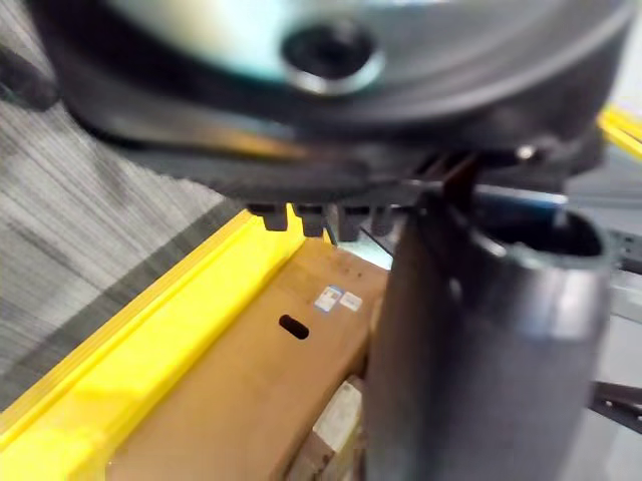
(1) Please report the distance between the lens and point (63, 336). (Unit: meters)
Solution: 0.649 m.
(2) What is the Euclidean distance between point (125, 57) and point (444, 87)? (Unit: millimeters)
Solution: 44 mm.
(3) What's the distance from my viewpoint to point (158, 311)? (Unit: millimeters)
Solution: 557 mm.
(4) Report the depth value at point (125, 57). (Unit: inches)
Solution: 1.6 in.
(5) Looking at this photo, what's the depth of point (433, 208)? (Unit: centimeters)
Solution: 5.8 cm.
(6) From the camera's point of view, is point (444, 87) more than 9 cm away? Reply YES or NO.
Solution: NO.
